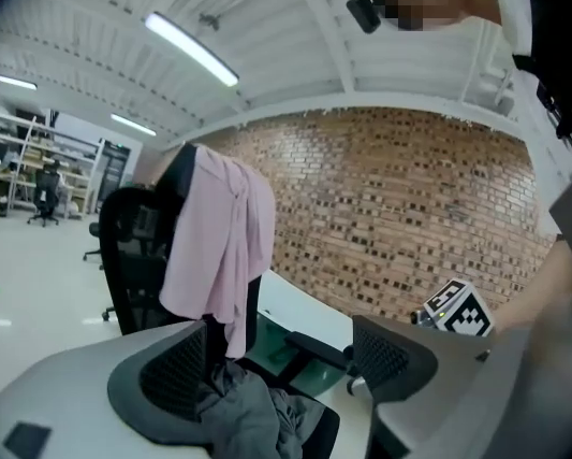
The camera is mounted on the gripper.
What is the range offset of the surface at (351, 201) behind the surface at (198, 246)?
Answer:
About 3.2 ft.
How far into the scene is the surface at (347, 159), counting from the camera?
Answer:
About 4.5 ft.
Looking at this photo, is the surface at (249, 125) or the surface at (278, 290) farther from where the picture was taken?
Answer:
The surface at (249, 125).
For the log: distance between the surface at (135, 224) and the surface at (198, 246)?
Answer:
About 0.4 ft.
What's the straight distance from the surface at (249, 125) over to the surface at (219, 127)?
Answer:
About 2.8 ft.
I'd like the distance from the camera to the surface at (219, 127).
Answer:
About 8.4 ft.
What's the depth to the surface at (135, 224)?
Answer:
About 0.8 ft.
